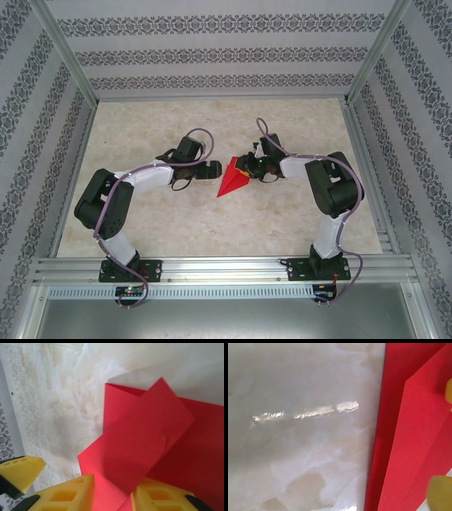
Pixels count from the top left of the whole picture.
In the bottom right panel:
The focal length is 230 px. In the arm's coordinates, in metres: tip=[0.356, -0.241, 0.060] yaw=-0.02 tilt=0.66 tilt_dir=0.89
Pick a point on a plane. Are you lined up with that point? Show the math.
Plane: pixel (417, 430)
Where the gripper would land if lowered straight down: (285, 464)
Error right in the picture: about 0.097 m
Error up in the picture: about 0.019 m
Picture right, in the arm's axes = (cos(yaw), sin(yaw)) = (cos(-0.02), sin(-0.02)) = (1.000, -0.020)
Picture up, in the arm's axes = (-sin(yaw), cos(yaw)) = (0.020, 1.000)
Move = error right * picture right + error up * picture up = 0.097 * (1.000, -0.020) + 0.019 * (0.020, 1.000) = (0.097, 0.017) m
Goal = tip + move = (0.356, -0.241) + (0.097, 0.017) = (0.453, -0.224) m
Length of the move = sqrt(0.097^2 + 0.017^2) = 0.098 m
Lined up (within 0.02 m)? 0.098 >= 0.02, so no
